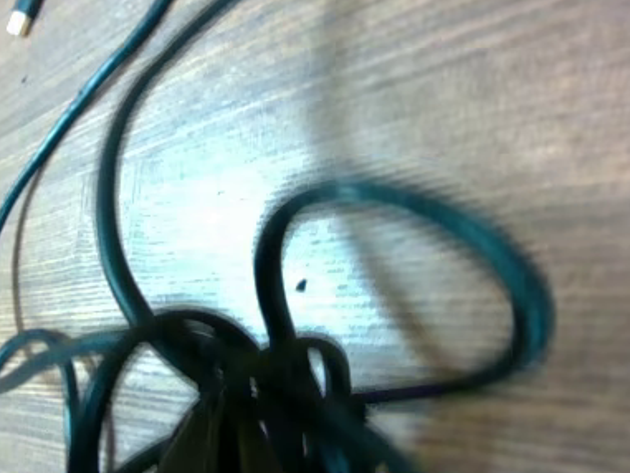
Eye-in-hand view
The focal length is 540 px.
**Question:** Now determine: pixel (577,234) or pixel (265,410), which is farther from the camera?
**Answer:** pixel (577,234)

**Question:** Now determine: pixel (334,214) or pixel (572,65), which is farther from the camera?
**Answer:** pixel (334,214)

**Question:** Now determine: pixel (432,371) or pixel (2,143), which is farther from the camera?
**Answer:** pixel (2,143)

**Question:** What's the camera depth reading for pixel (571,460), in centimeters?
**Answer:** 12

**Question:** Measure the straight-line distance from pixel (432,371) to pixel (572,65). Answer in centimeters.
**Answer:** 8

